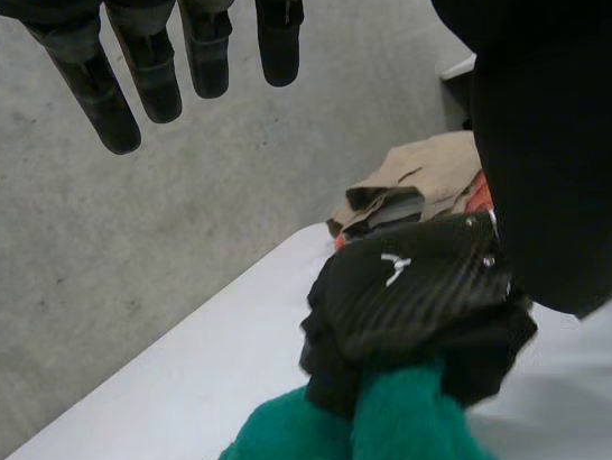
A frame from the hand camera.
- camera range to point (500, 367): 9in
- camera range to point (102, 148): 28in
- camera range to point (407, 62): 59in
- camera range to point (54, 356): 24in
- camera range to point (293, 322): 23in
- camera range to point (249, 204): 36in
